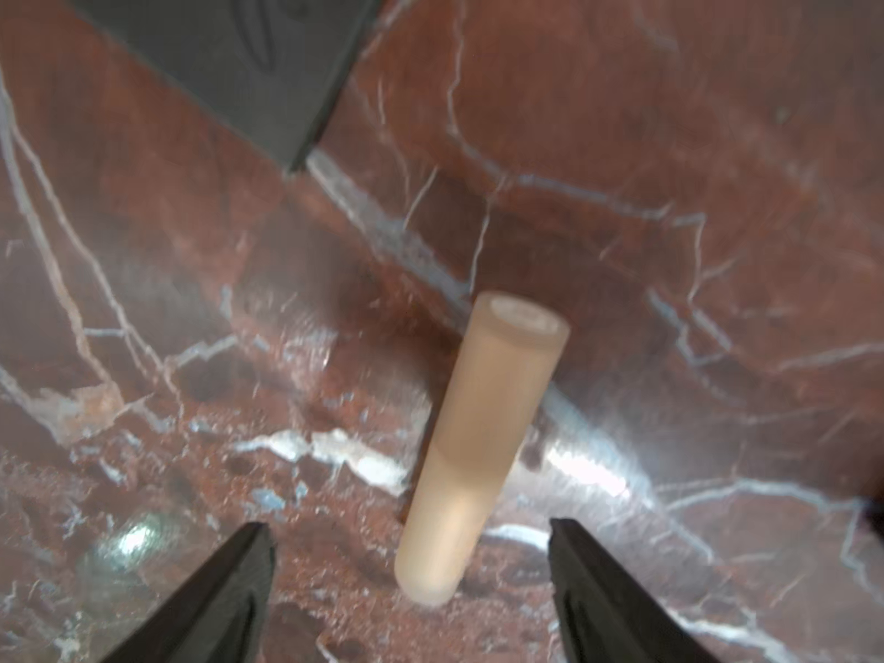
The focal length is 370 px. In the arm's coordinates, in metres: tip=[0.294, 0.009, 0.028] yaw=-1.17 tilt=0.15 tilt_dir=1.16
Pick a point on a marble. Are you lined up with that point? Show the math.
Marble: pixel (169, 327)
Where the gripper would land: (410, 524)
Error right in the image ≈ -0.070 m
Error up in the image ≈ 0.045 m
Image right, in the arm's axes = (cos(yaw), sin(yaw)) = (cos(-1.17), sin(-1.17)) = (0.390, -0.921)
Image up, in the arm's axes = (-sin(yaw), cos(yaw)) = (0.921, 0.390)
Move = error right · image right + error up · image up = -0.070 · (0.390, -0.921) + 0.045 · (0.921, 0.390) = (0.014, 0.082) m
Target = tip + move = (0.294, 0.009) + (0.014, 0.082) = (0.308, 0.091) m
Distance to move = √(0.014² + 0.082²) = 0.083 m
Lined up (within 0.02 m)? 0.083 ≥ 0.02, so no
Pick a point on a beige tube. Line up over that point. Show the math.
Beige tube: pixel (516, 337)
Where the gripper would land: (410, 524)
Error right in the image ≈ 0.022 m
Error up in the image ≈ 0.054 m
Image right, in the arm's axes = (cos(yaw), sin(yaw)) = (cos(-1.17), sin(-1.17)) = (0.390, -0.921)
Image up, in the arm's axes = (-sin(yaw), cos(yaw)) = (0.921, 0.390)
Move = error right · image right + error up · image up = 0.022 · (0.390, -0.921) + 0.054 · (0.921, 0.390) = (0.058, 0.001) m
Target = tip + move = (0.294, 0.009) + (0.058, 0.001) = (0.352, 0.010) m
Distance to move = √(0.058² + 0.001²) = 0.058 m
Already lined up (within 0.02 m)? 0.058 ≥ 0.02, so no
